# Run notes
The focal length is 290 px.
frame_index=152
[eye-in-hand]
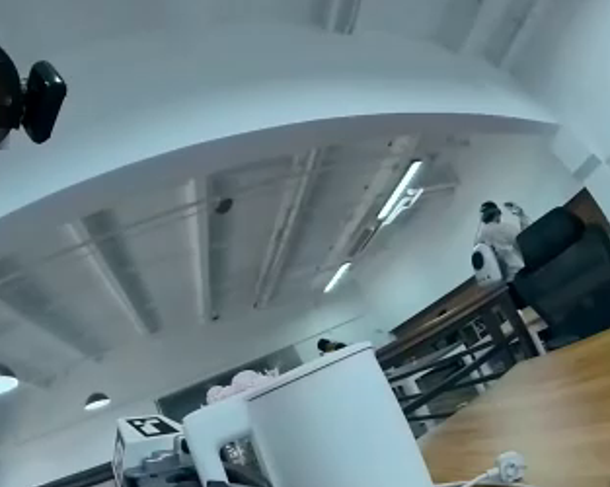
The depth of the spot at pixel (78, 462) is 3.20 m.
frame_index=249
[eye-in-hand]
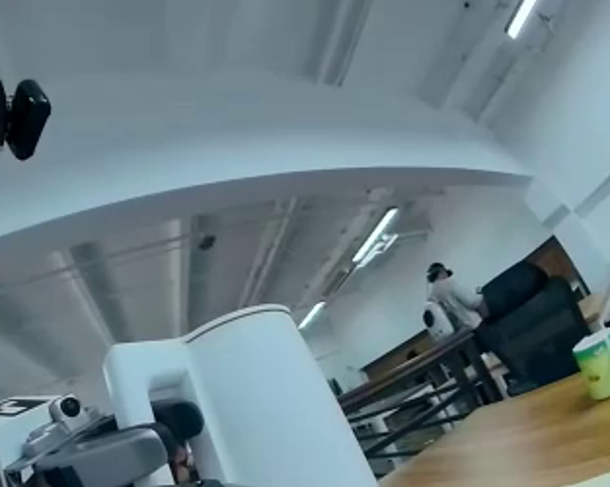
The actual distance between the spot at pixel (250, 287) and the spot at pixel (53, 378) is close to 4.36 m.
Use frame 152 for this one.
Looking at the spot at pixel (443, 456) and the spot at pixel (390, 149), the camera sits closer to the spot at pixel (443, 456).
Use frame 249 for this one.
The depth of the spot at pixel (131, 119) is 1.73 m.
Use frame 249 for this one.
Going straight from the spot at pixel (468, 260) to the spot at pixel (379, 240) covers 1.66 m.
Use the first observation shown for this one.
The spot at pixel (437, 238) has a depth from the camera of 6.20 m.
